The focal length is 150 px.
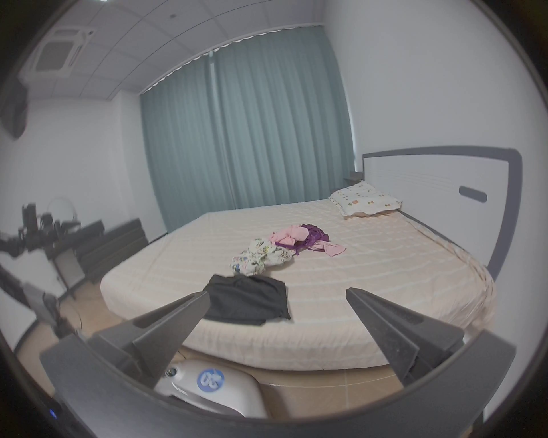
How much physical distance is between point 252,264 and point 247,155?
1.67m

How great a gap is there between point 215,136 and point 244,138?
1.433ft

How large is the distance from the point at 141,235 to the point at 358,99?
3.57 metres

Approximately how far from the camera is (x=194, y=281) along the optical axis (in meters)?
0.57

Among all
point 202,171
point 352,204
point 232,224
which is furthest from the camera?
point 202,171

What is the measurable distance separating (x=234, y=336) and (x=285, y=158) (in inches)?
72.09

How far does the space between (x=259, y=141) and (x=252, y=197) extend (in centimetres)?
74.9

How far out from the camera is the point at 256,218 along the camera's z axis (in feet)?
4.24

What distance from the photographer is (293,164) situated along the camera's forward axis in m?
1.80

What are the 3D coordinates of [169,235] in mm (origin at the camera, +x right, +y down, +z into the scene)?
(-976, 152, 1203)

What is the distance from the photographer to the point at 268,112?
1606mm

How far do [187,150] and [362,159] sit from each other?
7.724ft

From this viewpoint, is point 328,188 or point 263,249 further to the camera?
point 328,188

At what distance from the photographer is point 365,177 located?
135.9 centimetres

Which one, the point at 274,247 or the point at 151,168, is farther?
the point at 151,168

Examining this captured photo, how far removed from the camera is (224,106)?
5.373 ft

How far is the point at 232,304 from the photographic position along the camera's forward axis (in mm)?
411

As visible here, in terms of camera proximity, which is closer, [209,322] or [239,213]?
[209,322]

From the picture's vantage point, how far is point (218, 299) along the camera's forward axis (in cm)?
43.5

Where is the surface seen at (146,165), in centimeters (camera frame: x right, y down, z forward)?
(-226.7, -96.8, 203.1)

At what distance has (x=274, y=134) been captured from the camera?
66.92 inches

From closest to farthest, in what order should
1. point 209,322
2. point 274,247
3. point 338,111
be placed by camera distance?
point 209,322
point 274,247
point 338,111

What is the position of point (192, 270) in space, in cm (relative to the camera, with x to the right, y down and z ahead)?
(-39.7, 25.1, 65.1)
